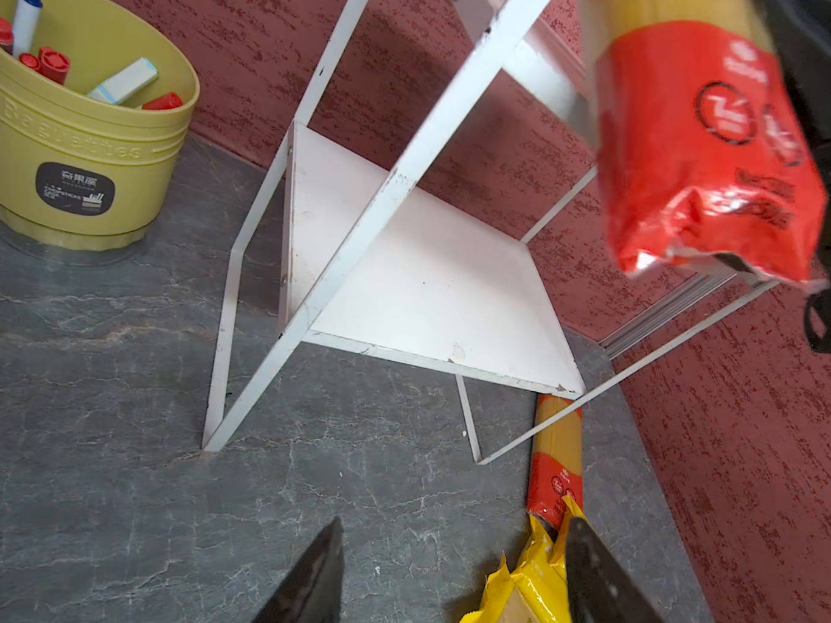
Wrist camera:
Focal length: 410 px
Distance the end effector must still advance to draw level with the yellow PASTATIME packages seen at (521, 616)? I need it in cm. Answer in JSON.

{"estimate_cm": 15.3}

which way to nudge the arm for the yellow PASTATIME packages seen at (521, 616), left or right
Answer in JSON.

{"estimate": "right"}

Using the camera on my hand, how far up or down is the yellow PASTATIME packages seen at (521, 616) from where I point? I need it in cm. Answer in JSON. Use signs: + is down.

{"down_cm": 31.8}

